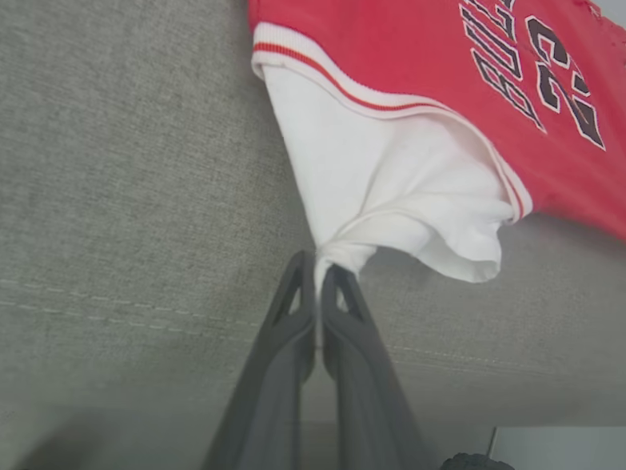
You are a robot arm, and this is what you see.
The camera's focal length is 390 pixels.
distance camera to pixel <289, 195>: 169 millimeters
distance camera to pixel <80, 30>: 138 millimeters
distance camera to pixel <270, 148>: 167 millimeters
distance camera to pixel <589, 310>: 278 millimeters
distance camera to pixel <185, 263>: 147 millimeters
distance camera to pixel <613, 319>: 294 millimeters
